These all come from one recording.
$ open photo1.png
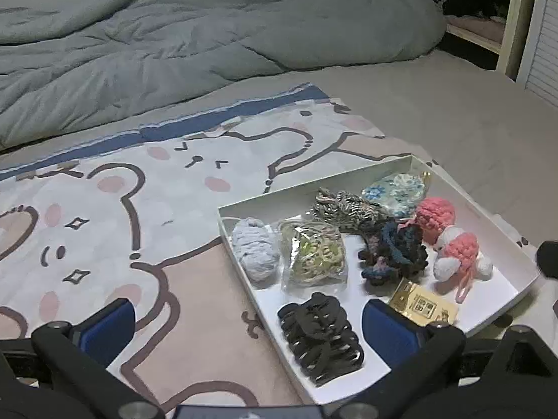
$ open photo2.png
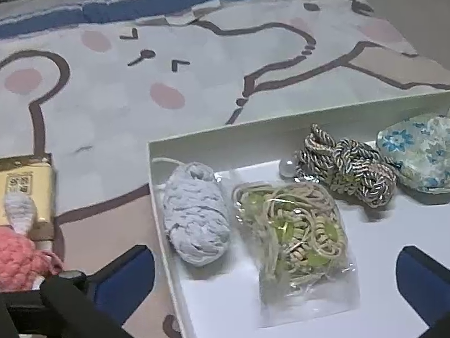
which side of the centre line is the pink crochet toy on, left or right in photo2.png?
left

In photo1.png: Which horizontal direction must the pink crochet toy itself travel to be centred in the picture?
left

